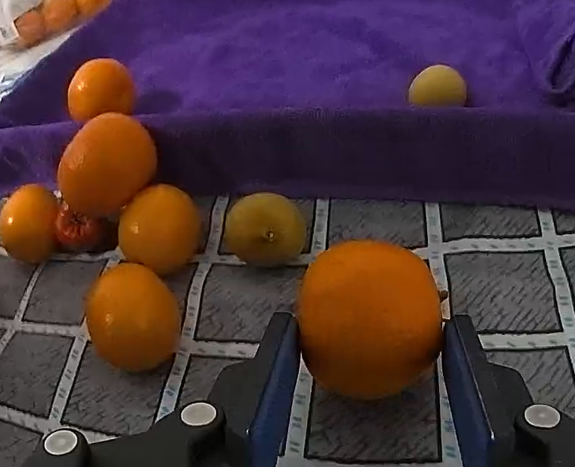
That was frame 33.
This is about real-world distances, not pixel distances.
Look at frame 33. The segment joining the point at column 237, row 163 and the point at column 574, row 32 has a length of 17 cm.
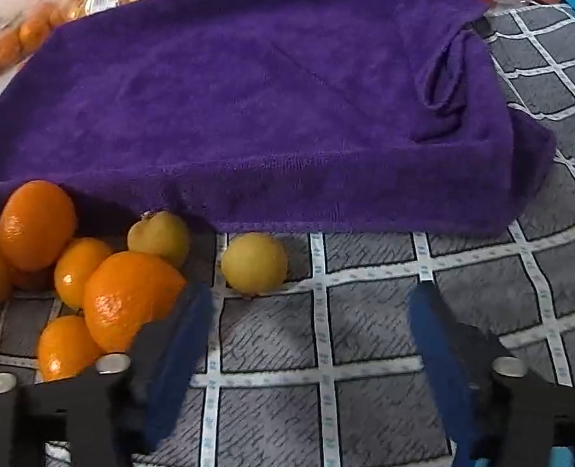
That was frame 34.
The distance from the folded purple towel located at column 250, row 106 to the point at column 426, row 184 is 12 cm.
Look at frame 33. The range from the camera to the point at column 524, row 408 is 7 cm.
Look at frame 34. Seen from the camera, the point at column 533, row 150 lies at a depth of 15 cm.
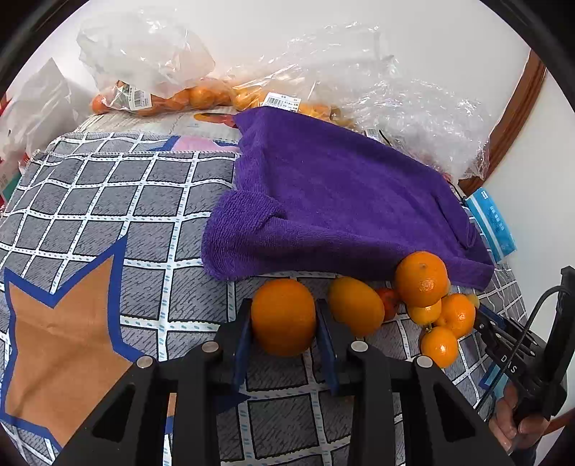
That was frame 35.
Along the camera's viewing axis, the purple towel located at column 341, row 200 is 21 cm out.
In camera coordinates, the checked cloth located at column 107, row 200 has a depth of 14 cm.
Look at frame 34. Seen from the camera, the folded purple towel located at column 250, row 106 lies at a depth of 22 cm.
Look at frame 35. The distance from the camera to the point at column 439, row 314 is 14 cm.
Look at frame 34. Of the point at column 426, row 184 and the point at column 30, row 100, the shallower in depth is the point at column 426, row 184.
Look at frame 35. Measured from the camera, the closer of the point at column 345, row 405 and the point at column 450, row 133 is the point at column 345, row 405.
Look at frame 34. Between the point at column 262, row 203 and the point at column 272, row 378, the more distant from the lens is the point at column 262, row 203.
